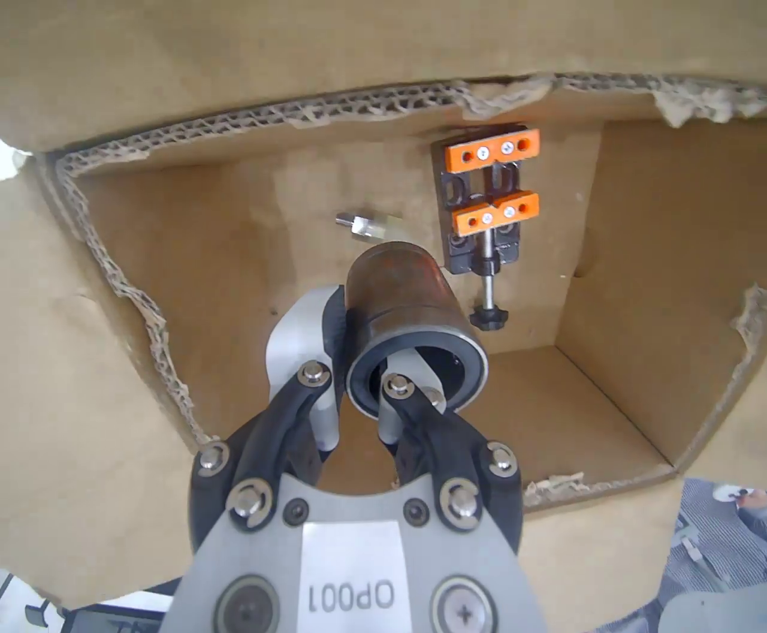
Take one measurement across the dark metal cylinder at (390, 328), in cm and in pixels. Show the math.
Physical size ≈ 4.6 cm
Endpoints: (347, 332), (468, 321)
Size in pixels = sqrt((468 - 347)^2 + (332 - 321)^2) = 121 px
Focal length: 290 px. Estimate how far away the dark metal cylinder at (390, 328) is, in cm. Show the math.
Depth = focal length * physical size / size in pixels = 290 * 4.6 / 121 = 11.0 cm
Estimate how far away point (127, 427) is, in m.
0.110
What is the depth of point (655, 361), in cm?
19.7
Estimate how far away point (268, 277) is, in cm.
25.0
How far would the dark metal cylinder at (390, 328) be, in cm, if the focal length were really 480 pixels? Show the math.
Depth = focal length * physical size / size in pixels = 480 * 4.6 / 121 = 18.2 cm
